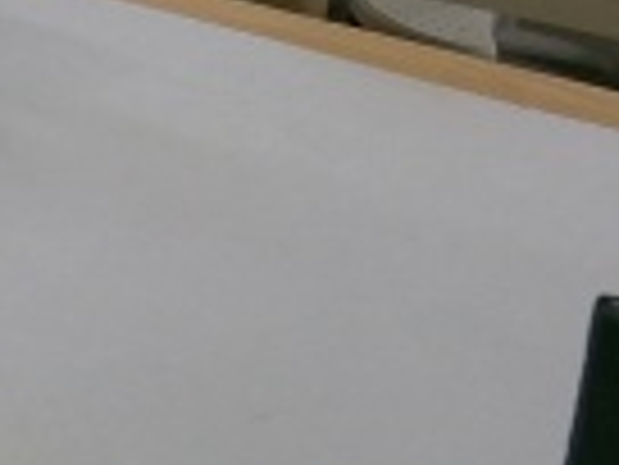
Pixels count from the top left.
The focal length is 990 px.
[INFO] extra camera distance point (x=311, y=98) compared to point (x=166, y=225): 98 mm.
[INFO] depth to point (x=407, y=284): 298 mm.
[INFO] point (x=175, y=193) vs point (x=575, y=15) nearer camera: Point (x=175, y=193).
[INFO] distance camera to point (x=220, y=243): 299 mm.
